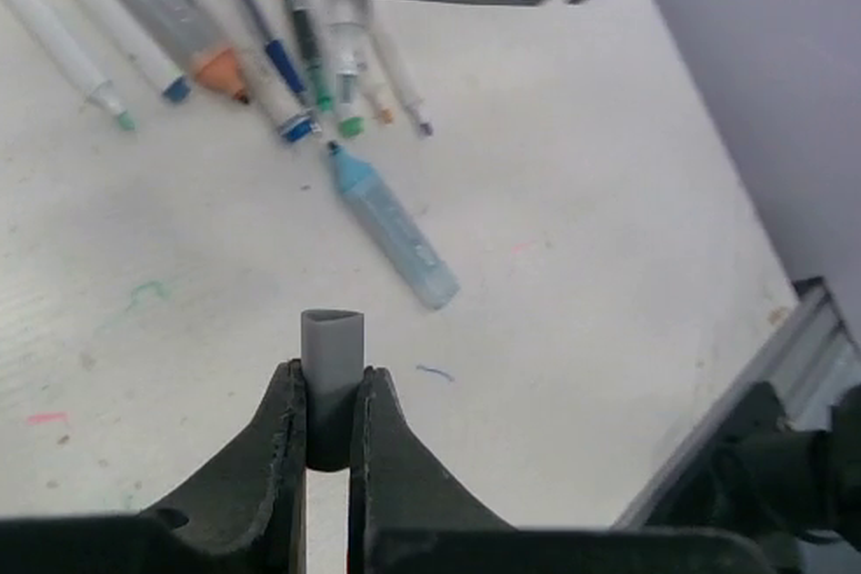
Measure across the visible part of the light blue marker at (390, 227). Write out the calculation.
Actual size ≈ 10.3 cm
Endpoints: (328, 143), (447, 303)
Apparent size = √((447 - 328)² + (303 - 143)²) = 199 px
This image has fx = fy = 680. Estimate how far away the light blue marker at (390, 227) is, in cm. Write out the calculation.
Depth = focal length · actual size / apparent size = 680 · 10.3 / 199 = 35.2 cm
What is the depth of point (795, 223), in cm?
66.4
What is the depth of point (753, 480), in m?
0.43
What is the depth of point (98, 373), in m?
0.26
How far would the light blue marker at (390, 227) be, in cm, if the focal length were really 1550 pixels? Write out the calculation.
Depth = focal length · actual size / apparent size = 1550 · 10.3 / 199 = 80.2 cm
